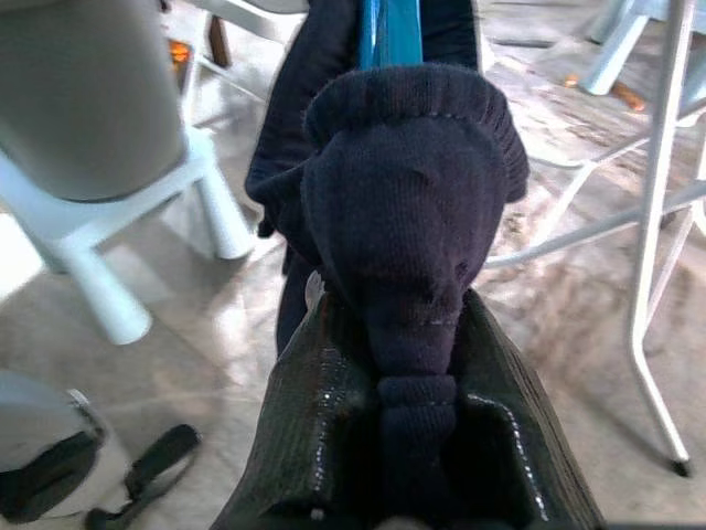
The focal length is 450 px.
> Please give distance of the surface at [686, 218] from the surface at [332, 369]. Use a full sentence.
The Euclidean distance from the surface at [686, 218] to the surface at [332, 369] measures 1.111 m.
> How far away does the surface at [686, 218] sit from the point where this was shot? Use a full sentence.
Seen from the camera, the surface at [686, 218] lies at a depth of 0.921 m.
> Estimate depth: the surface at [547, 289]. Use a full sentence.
The surface at [547, 289] has a depth from the camera of 0.964 m.
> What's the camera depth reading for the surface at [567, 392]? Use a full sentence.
The z-distance from the camera to the surface at [567, 392] is 0.841 m.
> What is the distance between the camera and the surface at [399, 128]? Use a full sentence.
Relative to the camera, the surface at [399, 128] sits at a depth of 0.062 m.
